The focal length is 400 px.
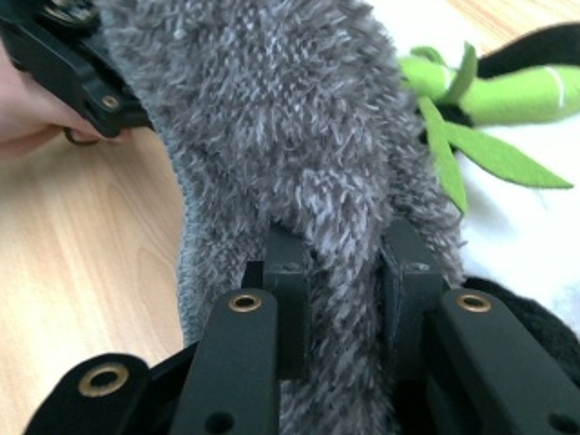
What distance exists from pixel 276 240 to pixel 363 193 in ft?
0.071

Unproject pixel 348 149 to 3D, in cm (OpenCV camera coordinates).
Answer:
(1.3, -1.5, 8.7)

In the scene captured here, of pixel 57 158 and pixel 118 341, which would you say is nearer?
pixel 118 341

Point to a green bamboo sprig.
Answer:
(519, 82)

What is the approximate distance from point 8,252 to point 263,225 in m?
0.257

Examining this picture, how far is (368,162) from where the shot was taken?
0.288ft

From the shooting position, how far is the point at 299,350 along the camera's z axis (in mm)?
77

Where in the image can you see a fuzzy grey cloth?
[283, 136]

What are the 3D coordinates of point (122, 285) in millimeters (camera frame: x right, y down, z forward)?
(-103, 42, 247)

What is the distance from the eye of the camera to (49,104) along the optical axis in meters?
0.203

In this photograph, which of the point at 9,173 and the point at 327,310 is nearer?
the point at 327,310

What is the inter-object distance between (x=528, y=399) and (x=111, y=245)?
0.257 metres

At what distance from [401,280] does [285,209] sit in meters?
0.030

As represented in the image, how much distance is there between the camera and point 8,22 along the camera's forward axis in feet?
0.553

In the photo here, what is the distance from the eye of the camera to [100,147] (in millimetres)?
299

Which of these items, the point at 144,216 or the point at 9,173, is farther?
the point at 9,173

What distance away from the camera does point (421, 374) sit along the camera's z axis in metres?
0.078

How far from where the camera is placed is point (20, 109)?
0.206 meters

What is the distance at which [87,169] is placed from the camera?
0.292 meters
